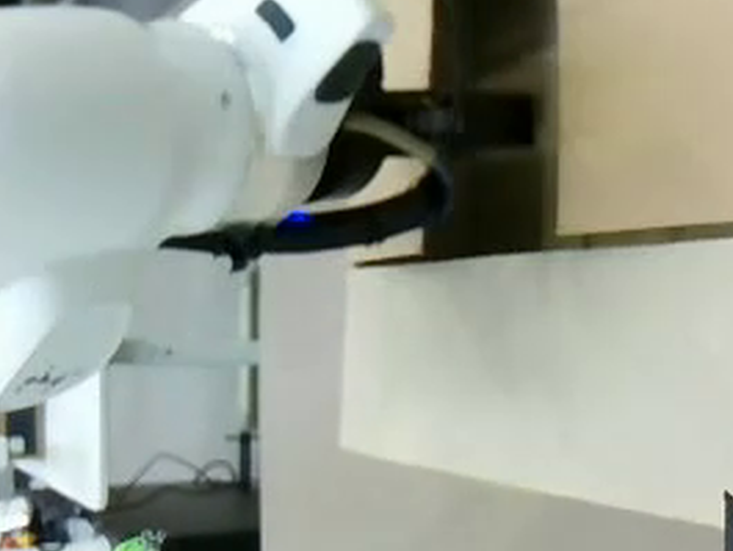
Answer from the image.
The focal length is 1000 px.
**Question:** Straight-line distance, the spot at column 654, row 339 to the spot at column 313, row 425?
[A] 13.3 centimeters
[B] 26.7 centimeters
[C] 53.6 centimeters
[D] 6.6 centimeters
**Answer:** C

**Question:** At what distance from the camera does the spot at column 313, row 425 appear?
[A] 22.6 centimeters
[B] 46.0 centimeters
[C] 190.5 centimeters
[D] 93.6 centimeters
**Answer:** D

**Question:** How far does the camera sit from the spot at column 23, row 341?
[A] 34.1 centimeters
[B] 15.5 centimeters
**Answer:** A

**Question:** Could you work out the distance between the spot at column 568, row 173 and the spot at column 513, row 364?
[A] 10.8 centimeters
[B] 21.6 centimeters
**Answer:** A

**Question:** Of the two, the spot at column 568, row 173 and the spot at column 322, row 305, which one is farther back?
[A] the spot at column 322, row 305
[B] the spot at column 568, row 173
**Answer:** A

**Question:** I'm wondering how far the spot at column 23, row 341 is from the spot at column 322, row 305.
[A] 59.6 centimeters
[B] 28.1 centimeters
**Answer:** A

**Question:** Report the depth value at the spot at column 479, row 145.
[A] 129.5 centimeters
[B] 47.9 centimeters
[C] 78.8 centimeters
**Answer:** B

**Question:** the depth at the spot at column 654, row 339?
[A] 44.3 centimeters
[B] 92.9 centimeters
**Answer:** A

